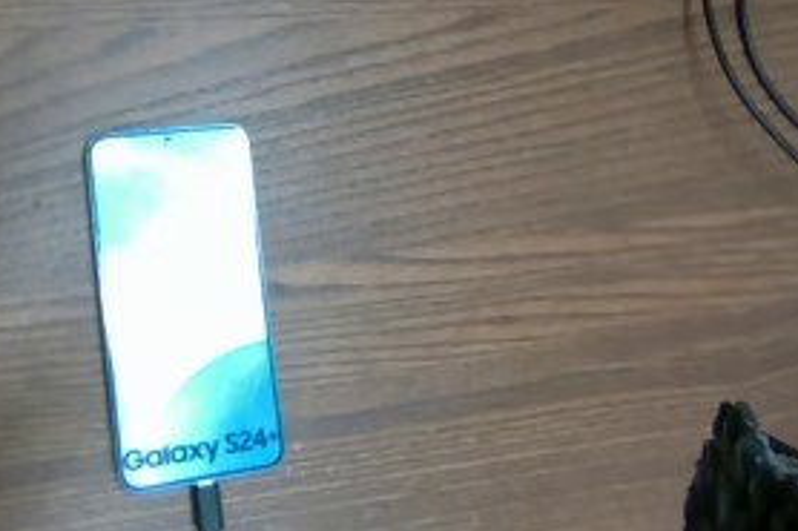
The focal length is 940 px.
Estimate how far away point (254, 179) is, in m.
0.450
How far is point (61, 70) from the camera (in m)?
0.434
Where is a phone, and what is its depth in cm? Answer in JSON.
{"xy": [182, 285], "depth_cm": 42.4}
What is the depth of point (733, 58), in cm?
53.7
